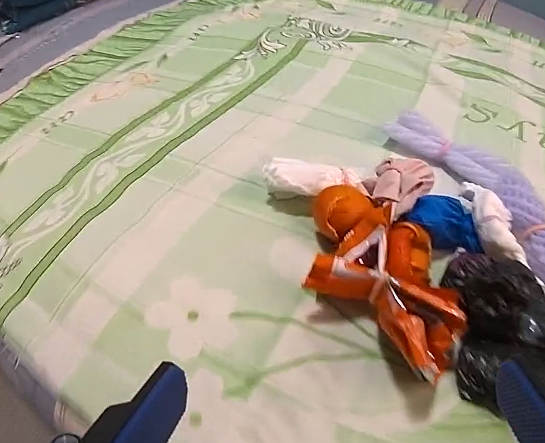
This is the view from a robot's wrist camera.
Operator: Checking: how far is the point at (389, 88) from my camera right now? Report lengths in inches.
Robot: 21.2
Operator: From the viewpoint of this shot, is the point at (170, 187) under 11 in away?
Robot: No.
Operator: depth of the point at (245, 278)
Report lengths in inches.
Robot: 12.0
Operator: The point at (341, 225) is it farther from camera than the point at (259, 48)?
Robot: No.
